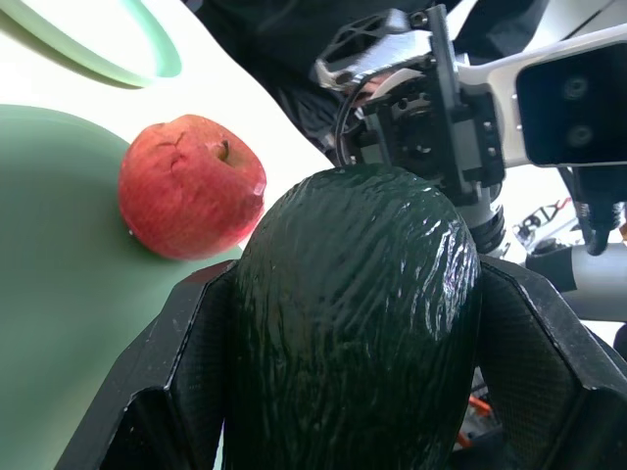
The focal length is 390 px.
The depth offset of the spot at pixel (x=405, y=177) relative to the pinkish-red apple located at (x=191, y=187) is -9.2 centimetres.
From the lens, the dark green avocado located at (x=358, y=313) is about 6.6 centimetres away.
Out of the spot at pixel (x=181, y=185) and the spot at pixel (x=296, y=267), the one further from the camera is the spot at pixel (x=181, y=185).
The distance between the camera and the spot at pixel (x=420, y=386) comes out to 6.7 centimetres.
